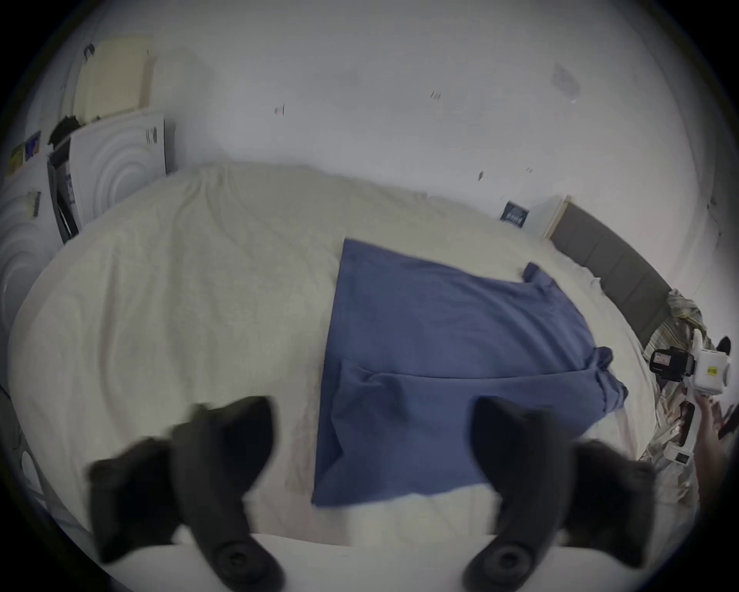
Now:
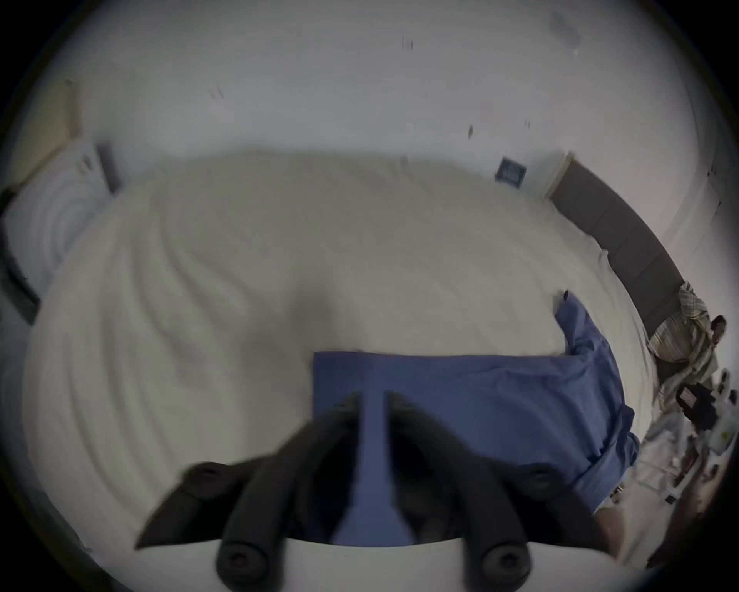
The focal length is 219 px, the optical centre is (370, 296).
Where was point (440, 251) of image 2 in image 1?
[446, 242]
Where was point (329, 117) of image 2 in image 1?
[369, 153]
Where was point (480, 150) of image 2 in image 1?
[487, 193]
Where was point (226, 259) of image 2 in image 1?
[294, 216]
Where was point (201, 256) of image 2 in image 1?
[273, 212]
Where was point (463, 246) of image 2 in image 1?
[464, 244]
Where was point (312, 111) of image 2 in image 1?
[357, 146]
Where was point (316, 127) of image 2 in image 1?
[358, 160]
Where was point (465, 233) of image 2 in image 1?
[467, 239]
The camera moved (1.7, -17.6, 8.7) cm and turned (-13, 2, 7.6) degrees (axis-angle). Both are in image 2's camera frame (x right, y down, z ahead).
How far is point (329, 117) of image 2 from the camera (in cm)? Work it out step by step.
Match in image 1: (369, 153)
Lens distortion: too large to triangulate
Depth by eye ≈ 58.4 cm
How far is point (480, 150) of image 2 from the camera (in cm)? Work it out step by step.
Match in image 1: (487, 193)
Lens distortion: too large to triangulate
Depth by eye ≈ 70.8 cm
